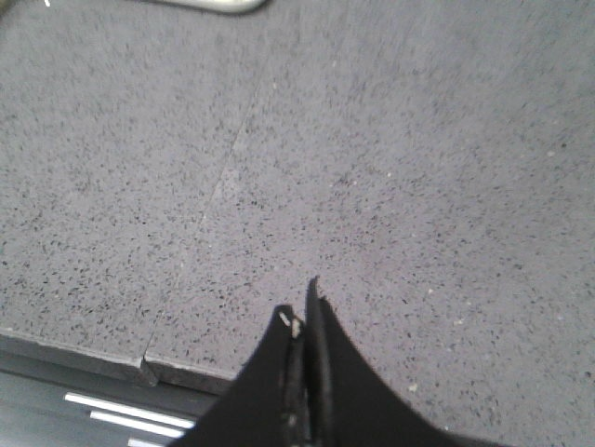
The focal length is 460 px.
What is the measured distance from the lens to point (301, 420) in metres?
0.093

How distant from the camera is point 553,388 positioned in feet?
0.781

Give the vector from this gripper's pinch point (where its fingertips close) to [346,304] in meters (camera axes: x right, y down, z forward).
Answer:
(0.027, 0.020, 0.146)

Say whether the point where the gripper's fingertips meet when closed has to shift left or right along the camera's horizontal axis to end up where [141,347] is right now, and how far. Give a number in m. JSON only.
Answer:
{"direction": "left", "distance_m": 0.084}

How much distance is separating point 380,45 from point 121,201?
25.9 cm

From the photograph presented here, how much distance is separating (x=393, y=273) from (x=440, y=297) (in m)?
0.029

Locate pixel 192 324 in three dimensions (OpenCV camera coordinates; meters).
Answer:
(-0.056, 0.061, 0.253)

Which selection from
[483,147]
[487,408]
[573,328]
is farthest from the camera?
[483,147]

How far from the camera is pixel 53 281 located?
10.45 inches

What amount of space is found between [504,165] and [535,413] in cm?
16.8

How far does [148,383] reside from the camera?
0.258 meters

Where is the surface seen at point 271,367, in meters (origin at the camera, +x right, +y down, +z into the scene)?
(-0.004, 0.028, 0.083)

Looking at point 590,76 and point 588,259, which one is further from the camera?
point 590,76

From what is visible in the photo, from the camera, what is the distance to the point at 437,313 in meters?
0.261

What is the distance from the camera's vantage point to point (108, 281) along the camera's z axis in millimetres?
266

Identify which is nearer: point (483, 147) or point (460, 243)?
point (460, 243)

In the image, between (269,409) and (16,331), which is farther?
(16,331)

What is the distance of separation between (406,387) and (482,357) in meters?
0.046

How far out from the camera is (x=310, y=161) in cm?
32.5

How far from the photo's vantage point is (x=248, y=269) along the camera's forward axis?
0.896ft

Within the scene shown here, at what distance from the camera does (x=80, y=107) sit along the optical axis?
34.9 centimetres

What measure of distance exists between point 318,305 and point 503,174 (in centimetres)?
25.9

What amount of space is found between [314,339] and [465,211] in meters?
0.237

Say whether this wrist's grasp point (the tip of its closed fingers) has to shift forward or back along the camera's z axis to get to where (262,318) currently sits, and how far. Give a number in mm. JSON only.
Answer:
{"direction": "forward", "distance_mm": 139}

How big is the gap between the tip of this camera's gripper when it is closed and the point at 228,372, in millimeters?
137

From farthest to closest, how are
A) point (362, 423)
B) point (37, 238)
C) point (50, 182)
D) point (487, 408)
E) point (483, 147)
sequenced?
point (483, 147), point (50, 182), point (37, 238), point (487, 408), point (362, 423)

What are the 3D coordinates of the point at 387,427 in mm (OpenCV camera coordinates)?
(13, 30, 65)
